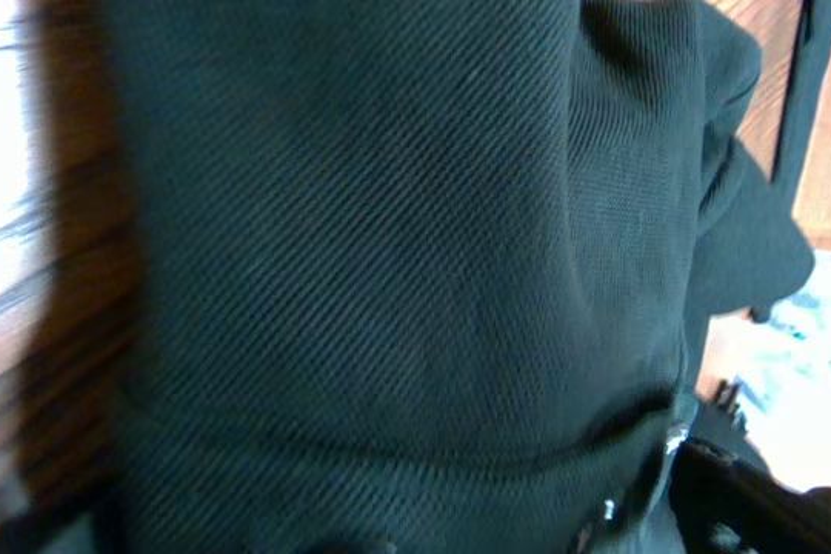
What's the left/right, up/down, in/out move that gets the jaws onto the black fabric at x=443, y=174 (inches)? Roughly is fine. Estimate: 0 in right, 2 in up and 0 in back.
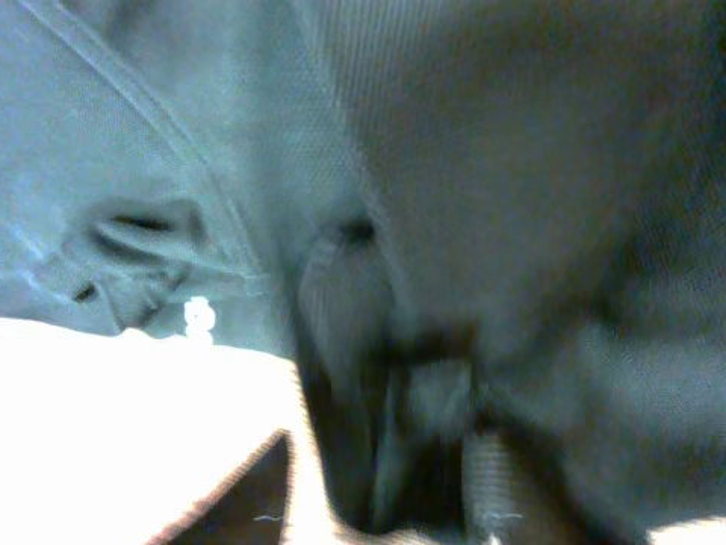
What's the left/right, up/down, in/out move that gets the jaws onto the dark cloth at x=518, y=203 (inches)? Roughly is fine. Estimate: 1 in right, 1 in up and 2 in forward.
